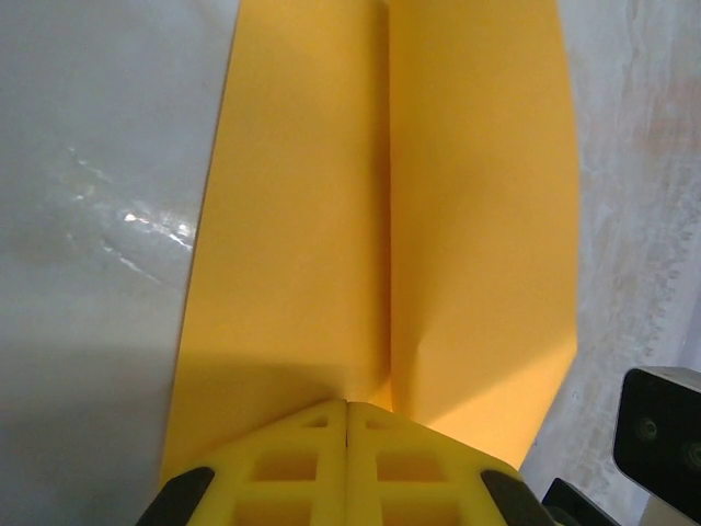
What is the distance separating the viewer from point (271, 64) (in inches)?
2.55

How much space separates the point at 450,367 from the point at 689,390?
0.11 metres

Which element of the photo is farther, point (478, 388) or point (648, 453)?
point (648, 453)

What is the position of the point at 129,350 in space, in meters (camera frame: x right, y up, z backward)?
(-0.030, -0.012, -0.060)

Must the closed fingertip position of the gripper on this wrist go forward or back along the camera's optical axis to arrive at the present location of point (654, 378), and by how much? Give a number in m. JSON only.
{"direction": "forward", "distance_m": 0.060}

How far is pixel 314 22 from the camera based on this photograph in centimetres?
6.8

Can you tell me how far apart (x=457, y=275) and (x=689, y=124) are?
0.30 meters

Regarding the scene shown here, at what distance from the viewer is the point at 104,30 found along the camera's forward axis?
0.05 m

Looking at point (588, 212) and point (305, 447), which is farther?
point (588, 212)

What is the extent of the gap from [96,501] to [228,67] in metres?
0.07

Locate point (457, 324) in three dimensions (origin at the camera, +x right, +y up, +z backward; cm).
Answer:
(2.3, -1.2, -8.8)

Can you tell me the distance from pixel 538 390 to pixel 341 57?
8.7 cm

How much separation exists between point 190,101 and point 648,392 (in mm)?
177

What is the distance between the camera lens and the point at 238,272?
0.07m

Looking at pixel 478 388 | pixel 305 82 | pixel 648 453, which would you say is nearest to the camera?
pixel 305 82

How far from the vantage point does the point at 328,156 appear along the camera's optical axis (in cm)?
7.6

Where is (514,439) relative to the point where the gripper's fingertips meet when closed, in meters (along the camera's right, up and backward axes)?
(0.043, -0.010, -0.015)

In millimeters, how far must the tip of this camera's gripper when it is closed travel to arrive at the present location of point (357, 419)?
14

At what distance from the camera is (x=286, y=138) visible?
7.0cm

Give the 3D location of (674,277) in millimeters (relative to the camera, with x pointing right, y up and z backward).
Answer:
(293, -10, -377)

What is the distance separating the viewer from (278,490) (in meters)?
0.06

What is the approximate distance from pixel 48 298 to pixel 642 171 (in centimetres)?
26.4

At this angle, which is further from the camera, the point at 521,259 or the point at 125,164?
the point at 521,259

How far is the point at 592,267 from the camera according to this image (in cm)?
20.0

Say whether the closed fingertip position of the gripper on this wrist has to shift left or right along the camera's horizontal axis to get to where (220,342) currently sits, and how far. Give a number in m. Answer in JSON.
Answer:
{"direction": "left", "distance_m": 0.021}

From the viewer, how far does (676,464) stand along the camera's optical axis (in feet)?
0.47

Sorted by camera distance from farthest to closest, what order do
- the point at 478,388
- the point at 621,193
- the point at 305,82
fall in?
the point at 621,193
the point at 478,388
the point at 305,82
